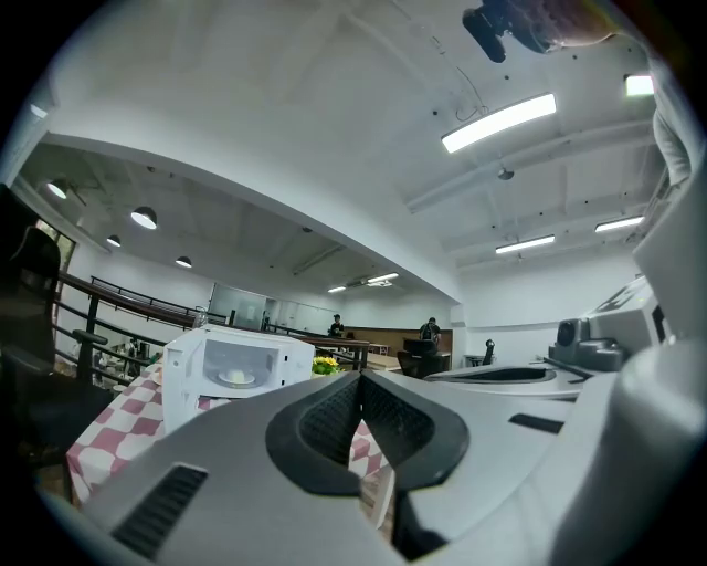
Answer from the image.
[request] How much more distant from the viewpoint is the point at x=420, y=252 than the point at x=229, y=355 in meters? No need to be exact. Leave out the unit.
[reply] 2.4
[request] the depth at the plate located at x=246, y=380 in meters? No need to be exact. Leave out the unit.
[reply] 0.6
[request] Distance from camera to the point at x=273, y=270 minus distance to the point at x=504, y=355: what is it in meters? No need to be exact. Leave out the unit.
[reply] 2.7
